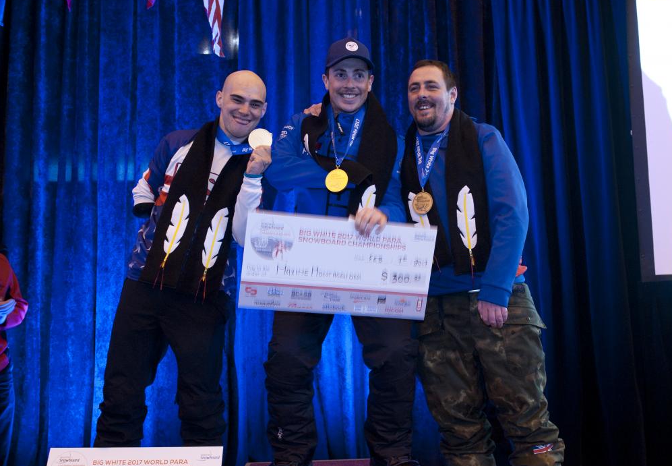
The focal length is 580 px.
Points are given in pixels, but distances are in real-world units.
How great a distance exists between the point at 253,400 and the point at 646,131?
8.59ft

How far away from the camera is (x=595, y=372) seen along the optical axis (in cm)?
311

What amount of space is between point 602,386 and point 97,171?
3.07m

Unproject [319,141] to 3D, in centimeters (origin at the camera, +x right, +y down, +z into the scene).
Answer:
(-7, -37, 239)

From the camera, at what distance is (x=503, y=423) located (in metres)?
2.22

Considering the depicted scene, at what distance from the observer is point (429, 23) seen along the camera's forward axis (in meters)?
3.43

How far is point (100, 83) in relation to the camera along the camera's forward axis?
3.45 m

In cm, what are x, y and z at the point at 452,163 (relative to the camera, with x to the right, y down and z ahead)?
(47, -28, 232)

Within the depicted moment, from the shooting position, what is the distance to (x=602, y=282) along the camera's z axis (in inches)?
123

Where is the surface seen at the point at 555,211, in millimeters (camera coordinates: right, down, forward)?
(1247, -122, 3242)

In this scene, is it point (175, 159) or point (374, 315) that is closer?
point (374, 315)

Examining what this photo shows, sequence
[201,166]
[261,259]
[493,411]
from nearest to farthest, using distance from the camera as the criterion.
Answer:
[261,259] < [201,166] < [493,411]

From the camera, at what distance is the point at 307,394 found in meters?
2.23

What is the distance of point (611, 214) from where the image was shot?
123 inches

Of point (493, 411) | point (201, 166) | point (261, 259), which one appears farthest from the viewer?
point (493, 411)

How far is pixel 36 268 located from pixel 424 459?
7.92 ft

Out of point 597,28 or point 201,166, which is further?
point 597,28

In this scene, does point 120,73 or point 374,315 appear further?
point 120,73

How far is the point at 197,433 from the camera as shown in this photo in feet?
7.55

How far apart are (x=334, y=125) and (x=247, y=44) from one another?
1302mm

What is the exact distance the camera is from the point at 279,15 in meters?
3.51

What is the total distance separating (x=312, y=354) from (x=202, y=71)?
2.00 metres

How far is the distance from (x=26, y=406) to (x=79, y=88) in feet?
5.97
